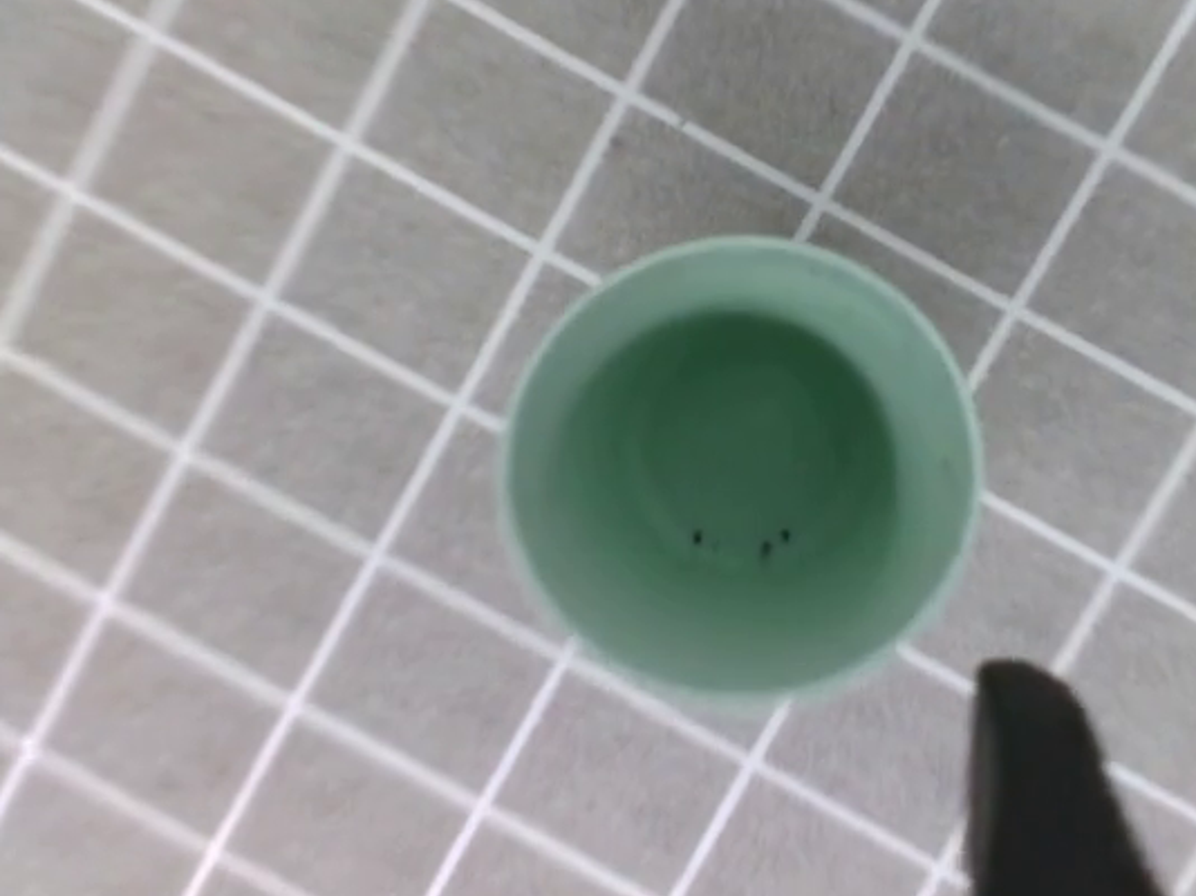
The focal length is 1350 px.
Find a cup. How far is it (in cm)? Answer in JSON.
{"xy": [740, 484], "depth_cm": 33.4}
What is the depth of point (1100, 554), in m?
0.336
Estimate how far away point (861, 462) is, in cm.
33.0
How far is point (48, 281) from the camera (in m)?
0.339
